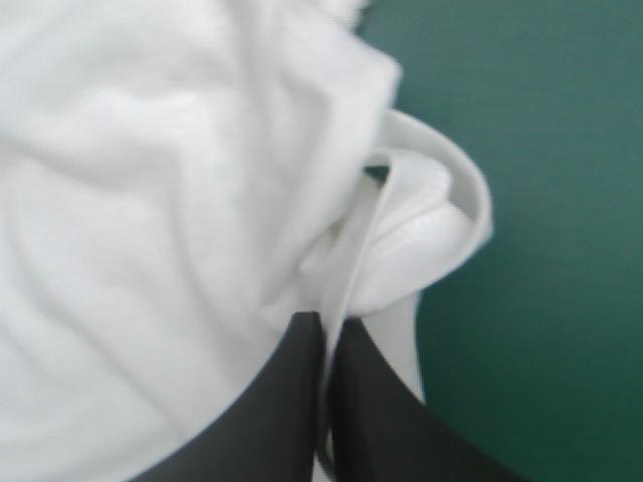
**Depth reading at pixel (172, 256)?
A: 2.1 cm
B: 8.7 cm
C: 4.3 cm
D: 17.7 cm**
D: 17.7 cm

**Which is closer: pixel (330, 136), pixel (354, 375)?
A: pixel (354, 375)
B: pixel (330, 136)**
A: pixel (354, 375)

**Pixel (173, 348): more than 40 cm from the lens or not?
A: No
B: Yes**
A: No

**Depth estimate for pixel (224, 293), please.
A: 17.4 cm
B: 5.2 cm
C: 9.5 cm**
A: 17.4 cm

